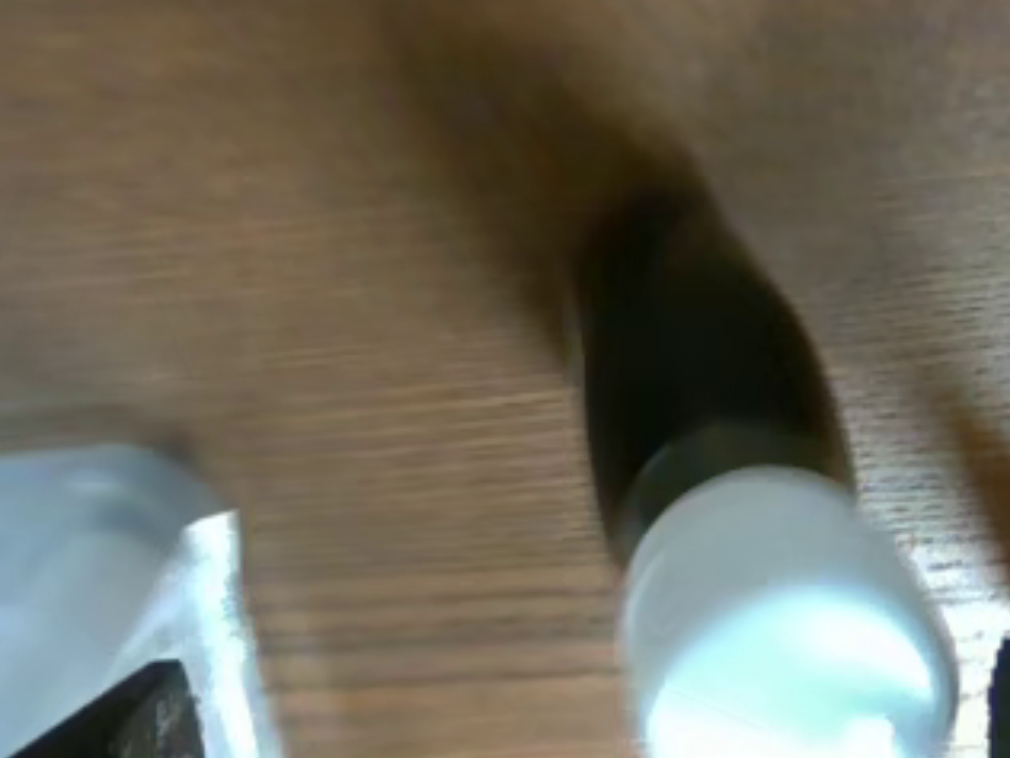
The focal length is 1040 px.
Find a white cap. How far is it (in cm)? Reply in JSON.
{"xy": [787, 647], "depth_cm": 9.1}
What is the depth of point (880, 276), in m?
0.195
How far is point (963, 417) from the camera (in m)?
0.205
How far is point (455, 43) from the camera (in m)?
0.179
